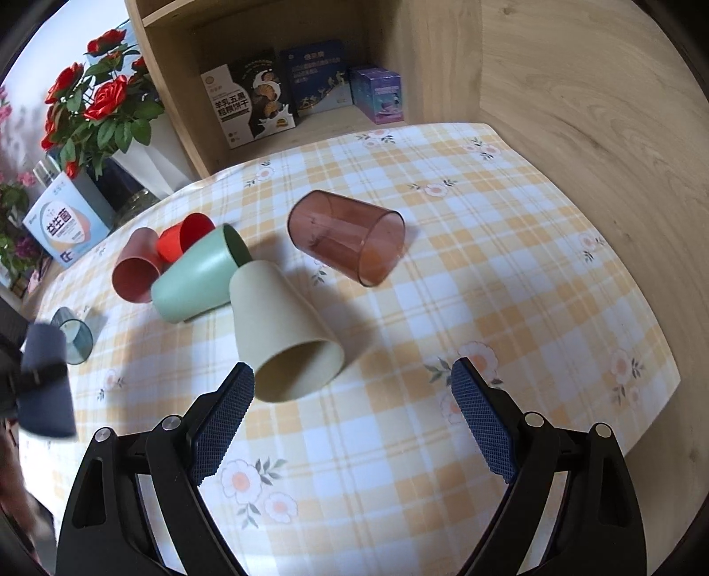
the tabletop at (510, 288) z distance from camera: 233 mm.
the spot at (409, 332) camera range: 226 mm.
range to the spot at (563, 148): 267 mm.
